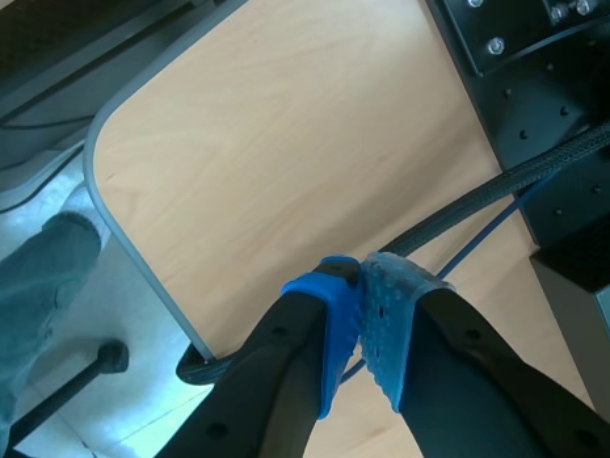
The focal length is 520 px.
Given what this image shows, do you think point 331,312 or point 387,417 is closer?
point 331,312

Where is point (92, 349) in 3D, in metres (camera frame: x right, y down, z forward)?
(-0.461, 0.263, 1.110)

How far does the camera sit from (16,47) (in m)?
0.46

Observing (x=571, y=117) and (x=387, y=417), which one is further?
(x=387, y=417)

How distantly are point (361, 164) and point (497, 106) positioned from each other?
9.6 centimetres

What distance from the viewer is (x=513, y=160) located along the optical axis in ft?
1.14

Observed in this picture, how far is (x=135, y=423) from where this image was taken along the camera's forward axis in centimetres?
116.1

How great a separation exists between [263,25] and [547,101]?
19.0 cm

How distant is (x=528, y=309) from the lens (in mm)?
379

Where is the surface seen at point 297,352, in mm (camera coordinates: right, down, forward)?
(-1, 21, 85)

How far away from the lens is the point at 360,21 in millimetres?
323

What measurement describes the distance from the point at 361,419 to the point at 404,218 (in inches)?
6.32

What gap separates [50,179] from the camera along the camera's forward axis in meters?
1.05

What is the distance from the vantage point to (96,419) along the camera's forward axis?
1.15 meters

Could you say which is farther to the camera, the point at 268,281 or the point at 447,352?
the point at 268,281

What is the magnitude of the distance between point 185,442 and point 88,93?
0.63 metres

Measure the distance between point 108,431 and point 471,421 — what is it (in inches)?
49.58

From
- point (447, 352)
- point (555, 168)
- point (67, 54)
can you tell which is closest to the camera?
point (447, 352)

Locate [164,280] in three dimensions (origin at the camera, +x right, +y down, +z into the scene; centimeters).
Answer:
(-9.5, 3.5, 35.0)

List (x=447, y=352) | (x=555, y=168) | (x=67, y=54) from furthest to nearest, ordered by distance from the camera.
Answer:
1. (x=67, y=54)
2. (x=555, y=168)
3. (x=447, y=352)

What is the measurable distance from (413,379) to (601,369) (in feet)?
1.01

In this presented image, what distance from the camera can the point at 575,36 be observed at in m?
0.33

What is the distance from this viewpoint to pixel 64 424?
115.0cm
